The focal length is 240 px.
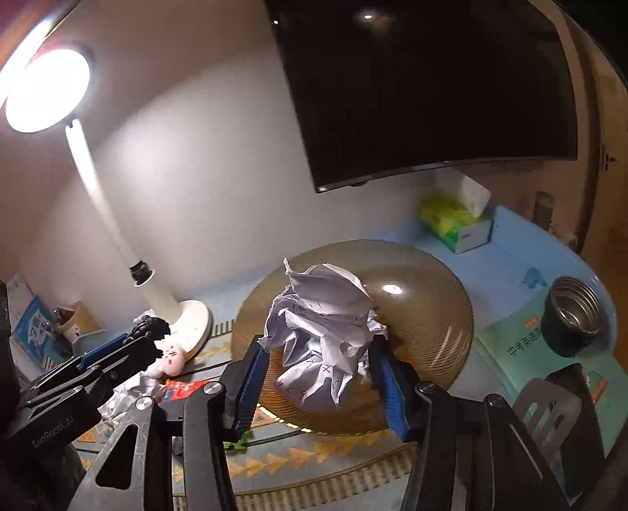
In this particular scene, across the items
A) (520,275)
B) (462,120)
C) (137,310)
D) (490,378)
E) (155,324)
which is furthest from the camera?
(137,310)

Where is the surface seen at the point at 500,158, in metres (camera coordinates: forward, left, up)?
(0.329, -0.360, 0.236)

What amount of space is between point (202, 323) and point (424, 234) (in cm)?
46.7

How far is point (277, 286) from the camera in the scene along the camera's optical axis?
34.4 centimetres

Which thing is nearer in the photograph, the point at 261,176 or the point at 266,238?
the point at 261,176

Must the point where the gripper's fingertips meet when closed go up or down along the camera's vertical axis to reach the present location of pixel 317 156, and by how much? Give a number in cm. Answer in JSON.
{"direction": "up", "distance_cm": 19.3}

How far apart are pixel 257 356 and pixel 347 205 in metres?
0.40

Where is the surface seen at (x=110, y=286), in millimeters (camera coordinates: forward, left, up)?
(393, 458, -17)

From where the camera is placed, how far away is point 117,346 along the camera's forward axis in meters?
0.14

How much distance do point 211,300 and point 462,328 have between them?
43.0 cm

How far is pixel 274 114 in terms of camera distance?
32.2 centimetres

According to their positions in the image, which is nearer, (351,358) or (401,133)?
(351,358)

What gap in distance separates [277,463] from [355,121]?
1.369ft

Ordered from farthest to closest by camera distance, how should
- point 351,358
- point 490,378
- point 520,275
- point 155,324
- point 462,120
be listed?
point 520,275 → point 462,120 → point 490,378 → point 155,324 → point 351,358

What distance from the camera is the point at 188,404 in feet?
0.21

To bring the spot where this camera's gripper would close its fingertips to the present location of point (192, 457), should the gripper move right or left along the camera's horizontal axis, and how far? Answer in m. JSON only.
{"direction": "left", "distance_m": 0.033}

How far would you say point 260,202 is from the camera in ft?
1.32

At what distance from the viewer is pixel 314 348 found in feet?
0.33

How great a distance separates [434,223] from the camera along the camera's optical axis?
0.44 m

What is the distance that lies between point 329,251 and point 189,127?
310 millimetres

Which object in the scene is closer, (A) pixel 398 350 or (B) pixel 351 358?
(B) pixel 351 358

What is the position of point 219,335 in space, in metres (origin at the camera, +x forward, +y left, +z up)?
(0.375, 0.163, -0.094)

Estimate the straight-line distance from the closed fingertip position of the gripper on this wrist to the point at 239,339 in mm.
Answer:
172

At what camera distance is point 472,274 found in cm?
35.1

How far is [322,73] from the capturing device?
21.8cm

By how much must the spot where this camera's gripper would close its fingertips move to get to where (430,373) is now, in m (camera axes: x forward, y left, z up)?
(0.077, -0.111, -0.057)

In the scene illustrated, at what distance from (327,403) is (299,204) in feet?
1.26
